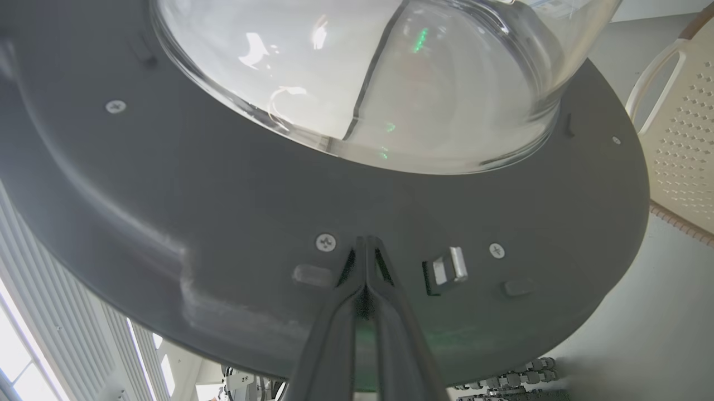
How much distance separates the camera from pixel 640,47?
(A) 491 mm
(B) 838 mm
A

